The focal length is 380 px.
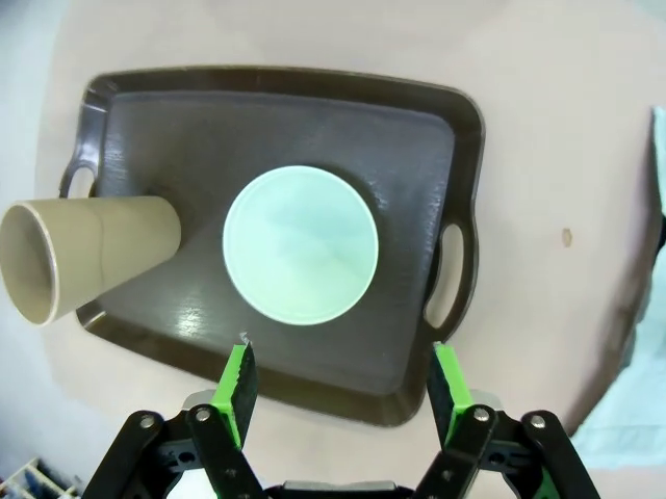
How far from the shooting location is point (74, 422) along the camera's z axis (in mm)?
1802

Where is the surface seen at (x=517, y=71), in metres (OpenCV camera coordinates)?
(0.147, -0.153, 0.260)

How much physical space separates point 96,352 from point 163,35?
1.266 ft

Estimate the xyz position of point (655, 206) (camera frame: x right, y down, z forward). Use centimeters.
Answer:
(28.8, -4.7, 25.5)

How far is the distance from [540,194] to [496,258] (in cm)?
6.5

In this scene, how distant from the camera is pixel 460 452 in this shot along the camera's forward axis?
85 millimetres

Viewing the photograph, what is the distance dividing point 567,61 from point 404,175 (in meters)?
0.179

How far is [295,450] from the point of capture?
37.4cm

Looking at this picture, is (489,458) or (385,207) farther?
(385,207)

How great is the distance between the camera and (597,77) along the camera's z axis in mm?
245

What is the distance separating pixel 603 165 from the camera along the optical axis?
260 millimetres

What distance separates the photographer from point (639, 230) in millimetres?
263

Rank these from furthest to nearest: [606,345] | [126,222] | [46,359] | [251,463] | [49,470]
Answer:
[49,470] → [46,359] → [251,463] → [606,345] → [126,222]

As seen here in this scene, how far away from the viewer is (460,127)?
0.885 ft

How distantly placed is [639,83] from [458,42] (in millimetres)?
176

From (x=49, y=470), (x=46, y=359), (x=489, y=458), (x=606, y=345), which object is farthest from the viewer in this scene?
(x=49, y=470)

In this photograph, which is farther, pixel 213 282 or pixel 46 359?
pixel 46 359

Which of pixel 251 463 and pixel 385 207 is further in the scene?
pixel 251 463

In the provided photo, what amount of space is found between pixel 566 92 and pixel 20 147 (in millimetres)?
644

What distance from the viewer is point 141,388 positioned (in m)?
0.401

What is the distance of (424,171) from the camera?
11.40 inches

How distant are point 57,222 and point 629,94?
0.452m

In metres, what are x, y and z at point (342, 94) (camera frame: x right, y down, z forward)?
(0.004, -0.131, 0.283)
